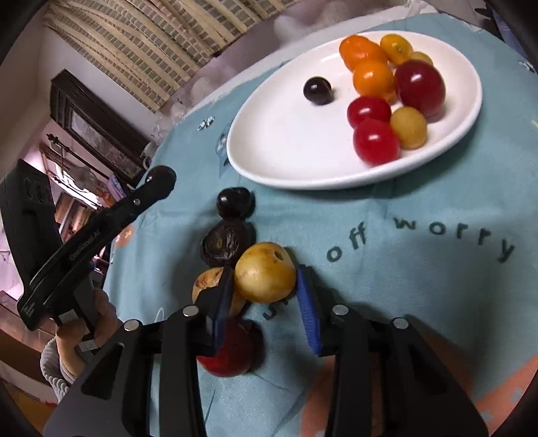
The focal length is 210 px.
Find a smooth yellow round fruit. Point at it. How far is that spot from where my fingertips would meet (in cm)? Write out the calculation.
Where the fingertips would meet: at (268, 276), depth ≈ 12.9 cm
Smooth yellow round fruit: at (265, 272), depth ≈ 10.8 cm
Forward = object depth - fingertip depth = 10.8 - 12.9 = -2.1 cm
Right of the fingertips ≈ -0.2 cm
Down from the fingertips ≈ -0.8 cm
Distance = sqrt(forward^2 + right^2 + down^2) = sqrt((-2.1)^2 + (-0.2)^2 + (-0.8)^2) = 2.3 cm
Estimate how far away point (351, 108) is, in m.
0.120
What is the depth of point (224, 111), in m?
0.368
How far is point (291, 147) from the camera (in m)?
0.179
